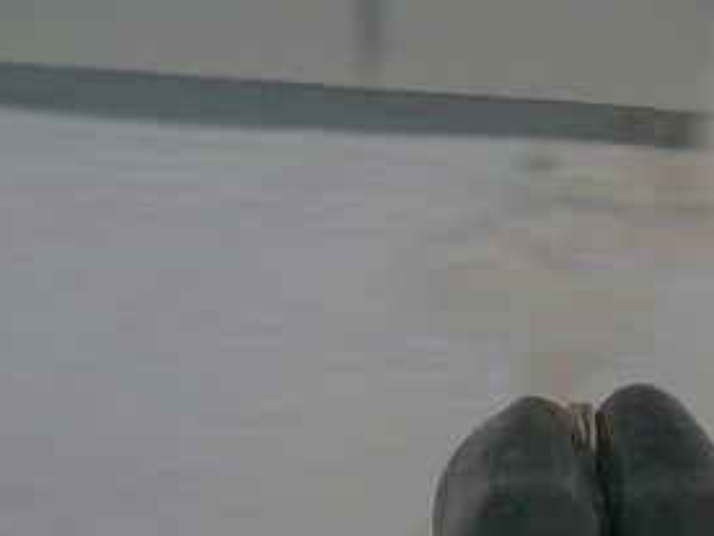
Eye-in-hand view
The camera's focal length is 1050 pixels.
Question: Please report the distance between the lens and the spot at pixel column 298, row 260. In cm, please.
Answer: 23.2 centimeters.

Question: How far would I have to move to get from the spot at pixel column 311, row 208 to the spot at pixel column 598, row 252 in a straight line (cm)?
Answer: 6.1 centimeters.

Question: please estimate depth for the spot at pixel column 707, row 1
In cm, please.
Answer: 19.1 centimeters.

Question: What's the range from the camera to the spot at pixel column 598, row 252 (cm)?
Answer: 21.7 centimeters.

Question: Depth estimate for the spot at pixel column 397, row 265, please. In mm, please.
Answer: 228 millimeters.

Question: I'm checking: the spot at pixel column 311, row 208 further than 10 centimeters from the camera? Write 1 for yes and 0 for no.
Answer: 1

